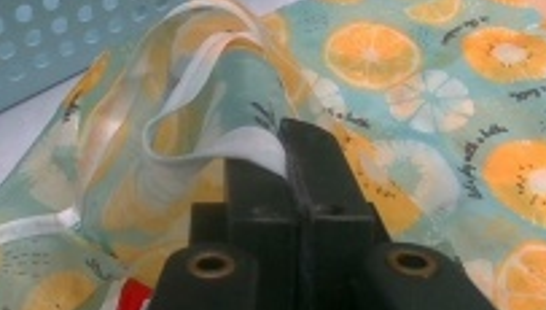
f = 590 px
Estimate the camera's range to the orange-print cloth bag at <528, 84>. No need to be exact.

around 30 cm

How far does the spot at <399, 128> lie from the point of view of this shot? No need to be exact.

around 29 cm

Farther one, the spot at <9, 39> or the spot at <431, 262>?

the spot at <9, 39>

